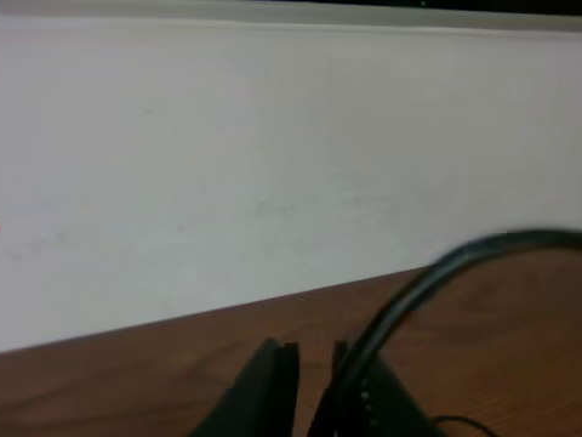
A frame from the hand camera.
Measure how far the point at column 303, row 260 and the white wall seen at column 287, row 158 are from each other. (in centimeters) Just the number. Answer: 16.1
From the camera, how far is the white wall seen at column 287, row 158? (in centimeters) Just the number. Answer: 48.8
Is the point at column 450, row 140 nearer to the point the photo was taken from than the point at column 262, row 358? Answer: No
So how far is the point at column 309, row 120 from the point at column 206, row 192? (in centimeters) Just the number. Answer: 15.1
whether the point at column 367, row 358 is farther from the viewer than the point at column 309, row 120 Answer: No
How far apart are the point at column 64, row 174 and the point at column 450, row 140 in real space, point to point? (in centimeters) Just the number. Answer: 48.5
